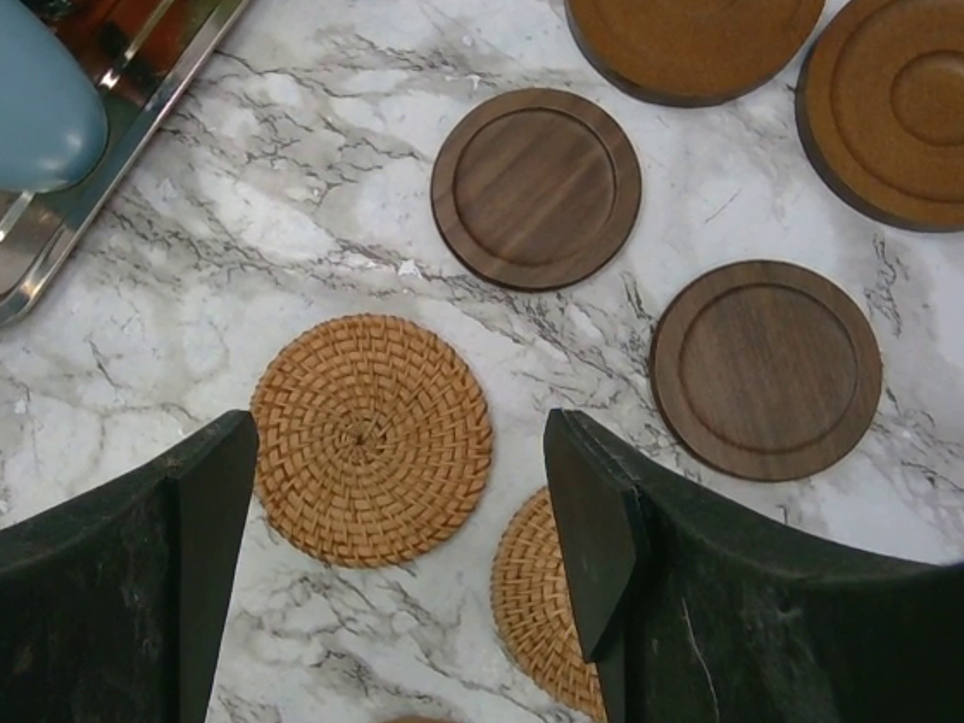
Edge to edge, the dark wooden coaster @ (537, 178) spans 0.09m.
